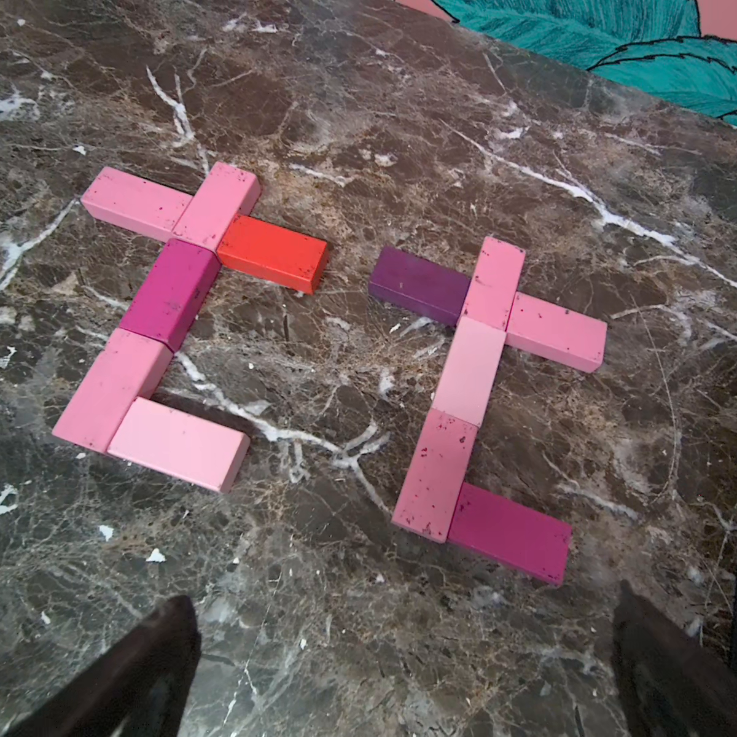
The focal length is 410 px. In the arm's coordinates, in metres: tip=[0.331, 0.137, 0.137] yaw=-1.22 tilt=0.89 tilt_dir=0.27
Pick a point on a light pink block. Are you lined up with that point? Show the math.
Light pink block: at (425, 505)
Where the gripper would land, going straight down: (381, 595)
Offset right in the image ≈ 0.022 m
Offset up in the image ≈ 0.039 m
Image right, in the arm's axes = (cos(yaw), sin(yaw)) = (cos(-1.22), sin(-1.22)) = (0.344, -0.939)
Image up, in the arm's axes = (-sin(yaw), cos(yaw)) = (0.939, 0.344)
Move = offset right × image right + offset up × image up = 0.022 × (0.344, -0.939) + 0.039 × (0.939, 0.344) = (0.044, -0.007) m
Goal = tip + move = (0.331, 0.137) + (0.044, -0.007) = (0.375, 0.130) m
Distance to move = √(0.044² + (-0.007)²) = 0.045 m
Lined up (within 0.02 m)? 0.045 ≥ 0.02, so no
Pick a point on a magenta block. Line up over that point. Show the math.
Magenta block: at (499, 528)
Where the gripper would land, going straight down: (381, 595)
Offset right in the image ≈ 0.060 m
Offset up in the image ≈ 0.029 m
Image right, in the arm's axes = (cos(yaw), sin(yaw)) = (cos(-1.22), sin(-1.22)) = (0.344, -0.939)
Image up, in the arm's axes = (-sin(yaw), cos(yaw)) = (0.939, 0.344)
Move = offset right × image right + offset up × image up = 0.060 × (0.344, -0.939) + 0.029 × (0.939, 0.344) = (0.048, -0.046) m
Goal = tip + move = (0.331, 0.137) + (0.048, -0.046) = (0.379, 0.091) m
Distance to move = √(0.048² + (-0.046)²) = 0.066 m
Lined up to begin with (within 0.02 m)? 0.066 ≥ 0.02, so no
